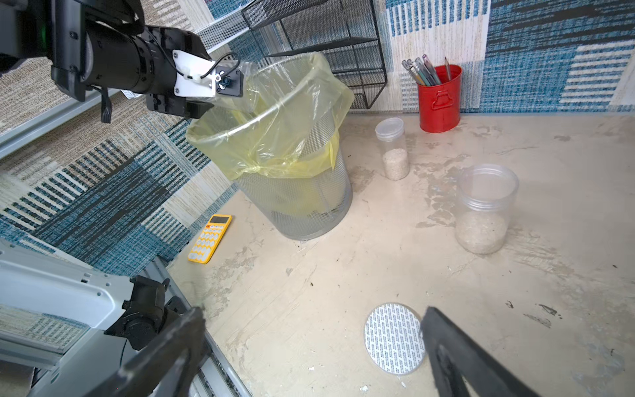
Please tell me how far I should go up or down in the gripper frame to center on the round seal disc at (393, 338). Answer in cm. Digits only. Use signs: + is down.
22.5
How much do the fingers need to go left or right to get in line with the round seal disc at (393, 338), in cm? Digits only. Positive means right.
11.3
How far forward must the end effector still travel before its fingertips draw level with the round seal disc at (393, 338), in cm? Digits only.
14.0
